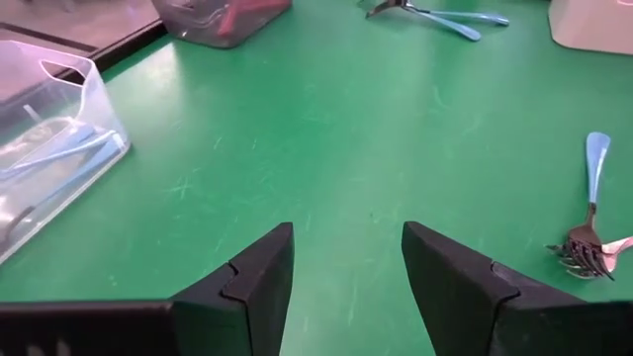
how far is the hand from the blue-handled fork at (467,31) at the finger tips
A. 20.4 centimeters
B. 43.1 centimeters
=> B.
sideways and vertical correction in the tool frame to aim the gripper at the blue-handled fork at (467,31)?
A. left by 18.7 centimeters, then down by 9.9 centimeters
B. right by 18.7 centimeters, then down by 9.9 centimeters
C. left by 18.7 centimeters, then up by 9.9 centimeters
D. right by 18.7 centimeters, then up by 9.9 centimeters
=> D.
